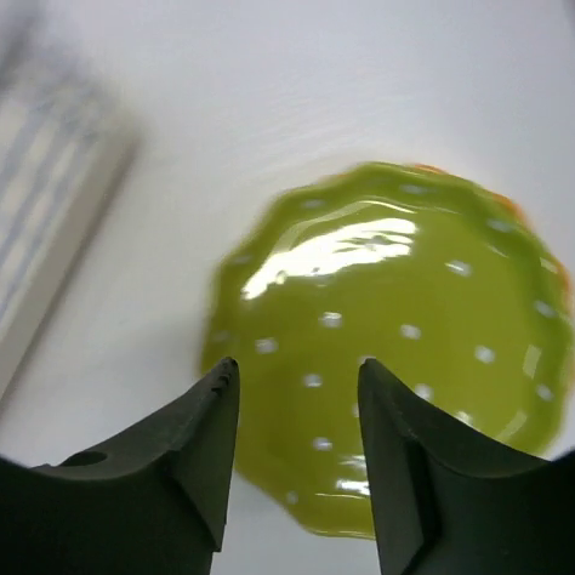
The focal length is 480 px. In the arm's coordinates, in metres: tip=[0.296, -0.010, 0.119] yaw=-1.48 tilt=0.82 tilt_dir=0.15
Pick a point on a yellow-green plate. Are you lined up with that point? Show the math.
Yellow-green plate: pixel (396, 341)
Spot straight below the gripper: (312, 333)
Error right in the image ≈ 0.045 m
Error up in the image ≈ -0.005 m
Image right, in the arm's axes = (cos(yaw), sin(yaw)) = (cos(-1.48), sin(-1.48)) = (0.091, -0.996)
Image up, in the arm's axes = (-sin(yaw), cos(yaw)) = (0.996, 0.091)
Move = error right · image right + error up · image up = 0.045 · (0.091, -0.996) + (-0.005) · (0.996, 0.091) = (-0.001, -0.045) m
Target = tip + move = (0.296, -0.010) + (-0.001, -0.045) = (0.295, -0.055) m
Length of the move = √((-0.001)² + (-0.045)²) = 0.045 m
Lined up (within 0.02 m)? 0.045 ≥ 0.02, so no
